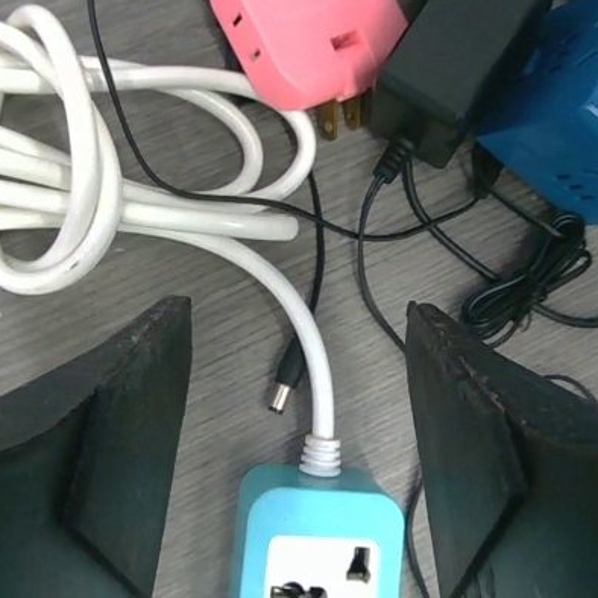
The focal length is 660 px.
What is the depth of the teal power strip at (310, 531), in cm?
20.0
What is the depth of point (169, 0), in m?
0.238
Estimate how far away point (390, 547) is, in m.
0.198
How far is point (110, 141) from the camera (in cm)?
18.3
